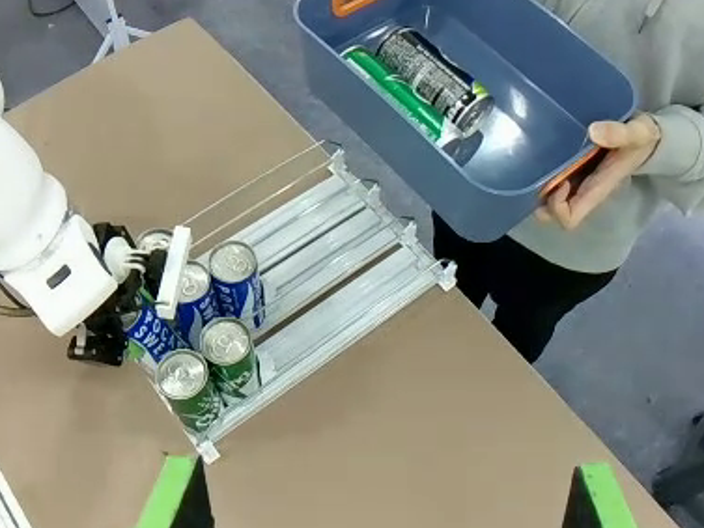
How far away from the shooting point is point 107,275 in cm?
50.3

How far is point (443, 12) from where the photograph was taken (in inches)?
27.34

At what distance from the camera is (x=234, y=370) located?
65.5cm

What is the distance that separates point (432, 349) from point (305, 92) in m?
1.555

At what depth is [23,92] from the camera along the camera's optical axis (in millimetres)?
2169

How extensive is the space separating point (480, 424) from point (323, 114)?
5.107ft

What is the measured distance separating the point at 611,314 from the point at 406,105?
1.472 metres

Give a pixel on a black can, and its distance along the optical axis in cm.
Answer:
(434, 69), 60.2 cm

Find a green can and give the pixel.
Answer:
(387, 86)

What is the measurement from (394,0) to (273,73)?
1.618m

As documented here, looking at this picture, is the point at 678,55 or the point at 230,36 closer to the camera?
the point at 678,55

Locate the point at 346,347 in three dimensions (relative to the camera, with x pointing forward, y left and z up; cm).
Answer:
(79.9, 0.7, -10.0)

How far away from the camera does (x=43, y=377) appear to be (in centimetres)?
76.6

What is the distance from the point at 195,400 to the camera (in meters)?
0.631

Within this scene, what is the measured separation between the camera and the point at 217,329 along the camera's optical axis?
65.4 centimetres

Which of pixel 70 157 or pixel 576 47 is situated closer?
pixel 576 47

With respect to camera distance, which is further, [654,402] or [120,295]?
[654,402]

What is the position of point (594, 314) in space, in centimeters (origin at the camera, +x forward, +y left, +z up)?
(186.8, -70.5, -14.4)

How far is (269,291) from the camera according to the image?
0.829 m
